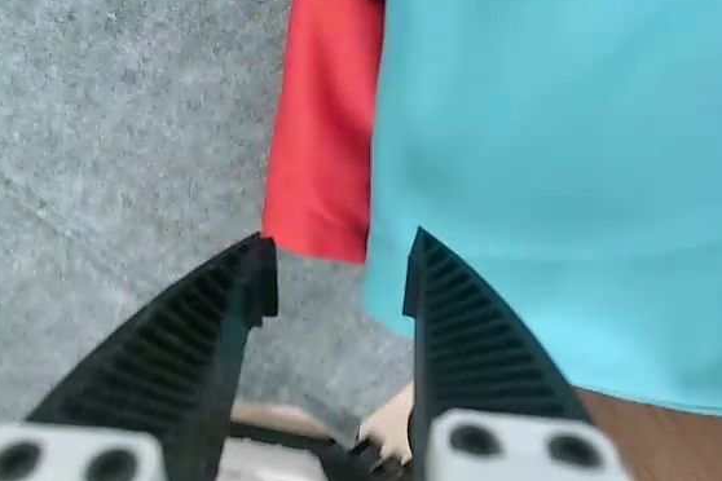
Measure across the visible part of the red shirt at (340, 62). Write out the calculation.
Actual span ≈ 2.9 cm
Edges: (284, 58), (379, 65)
Apparent span = √((379 - 284)² + (65 - 58)²) = 95 px
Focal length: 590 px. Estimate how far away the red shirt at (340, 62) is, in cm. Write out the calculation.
Depth = focal length × actual span / apparent span = 590 × 2.9 / 95 = 18.0 cm
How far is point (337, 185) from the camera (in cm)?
19.5
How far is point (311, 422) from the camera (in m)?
0.278
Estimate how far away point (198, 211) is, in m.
0.238
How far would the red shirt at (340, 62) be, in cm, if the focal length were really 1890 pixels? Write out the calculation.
Depth = focal length × actual span / apparent span = 1890 × 2.9 / 95 = 57.7 cm
